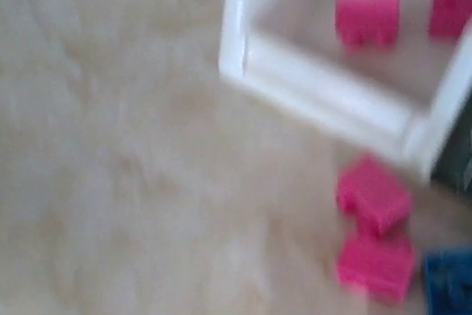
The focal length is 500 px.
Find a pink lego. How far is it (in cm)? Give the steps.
Pixel: (368, 18)
Edges: (336, 20), (398, 20)
Apparent size = 398 - 336 = 62 px
Real size ≈ 3.2 cm
Depth = focal length * real size / apparent size = 500 * 3.2 / 62 = 25.8 cm
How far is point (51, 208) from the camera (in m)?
0.289
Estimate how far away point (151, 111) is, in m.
0.295
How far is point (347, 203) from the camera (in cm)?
23.5
